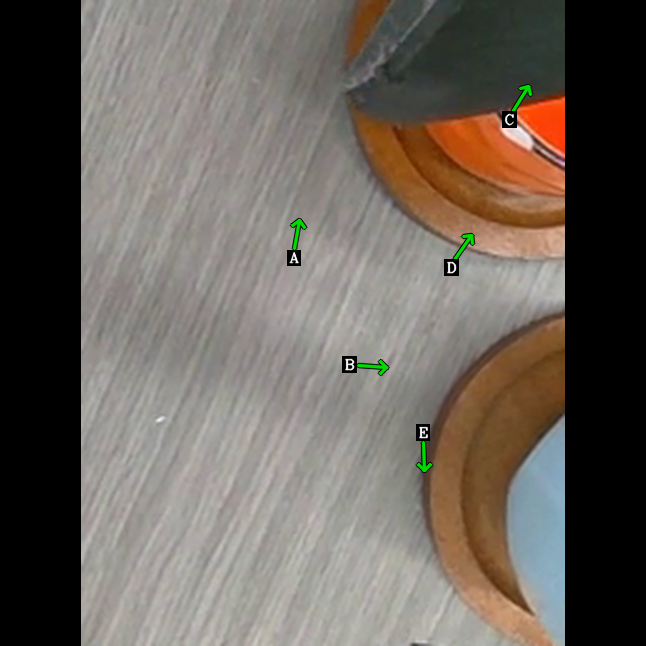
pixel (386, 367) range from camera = 33.2 cm
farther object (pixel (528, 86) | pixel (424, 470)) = pixel (424, 470)
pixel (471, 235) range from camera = 32.1 cm
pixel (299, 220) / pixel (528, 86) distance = 19.5 cm
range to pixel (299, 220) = 32.5 cm
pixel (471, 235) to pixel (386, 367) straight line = 4.7 cm
